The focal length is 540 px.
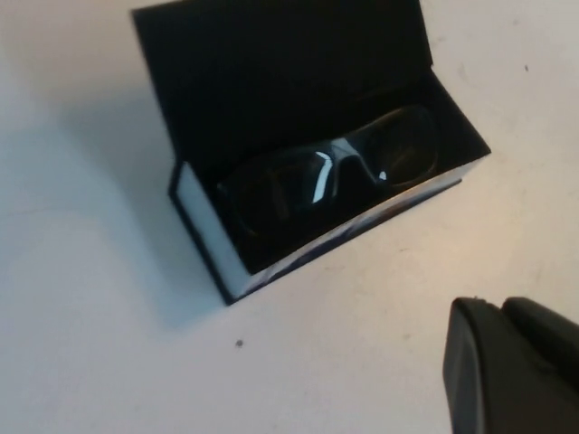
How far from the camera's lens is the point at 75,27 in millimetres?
302

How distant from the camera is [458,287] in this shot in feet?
0.910

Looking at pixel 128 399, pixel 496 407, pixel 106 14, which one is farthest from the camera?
pixel 106 14

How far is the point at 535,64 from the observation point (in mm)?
371

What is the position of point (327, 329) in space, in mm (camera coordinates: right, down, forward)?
(19, 49, 252)

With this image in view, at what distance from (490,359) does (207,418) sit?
0.163 meters

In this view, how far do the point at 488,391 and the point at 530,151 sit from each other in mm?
295

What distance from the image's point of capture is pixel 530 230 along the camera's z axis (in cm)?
30.7

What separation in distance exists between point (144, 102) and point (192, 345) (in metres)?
0.132

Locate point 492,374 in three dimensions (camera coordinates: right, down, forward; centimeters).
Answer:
(3.0, 2.2, 8.1)

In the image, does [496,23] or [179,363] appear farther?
[496,23]

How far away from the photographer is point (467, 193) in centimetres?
30.7

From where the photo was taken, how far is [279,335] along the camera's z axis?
24.5 centimetres

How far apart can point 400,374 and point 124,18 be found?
24.4cm

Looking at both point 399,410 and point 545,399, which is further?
point 399,410

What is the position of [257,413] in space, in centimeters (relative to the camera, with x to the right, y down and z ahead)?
(-1.2, 7.9, 22.9)

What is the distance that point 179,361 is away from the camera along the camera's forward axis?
0.759 feet

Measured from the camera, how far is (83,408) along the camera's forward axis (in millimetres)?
217

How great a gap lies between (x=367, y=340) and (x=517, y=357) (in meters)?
0.171

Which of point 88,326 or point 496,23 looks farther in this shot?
point 496,23

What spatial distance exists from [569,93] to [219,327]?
28.5 cm

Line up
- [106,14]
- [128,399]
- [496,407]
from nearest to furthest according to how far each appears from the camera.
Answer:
[496,407]
[128,399]
[106,14]

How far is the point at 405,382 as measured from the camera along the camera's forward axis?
0.249 meters
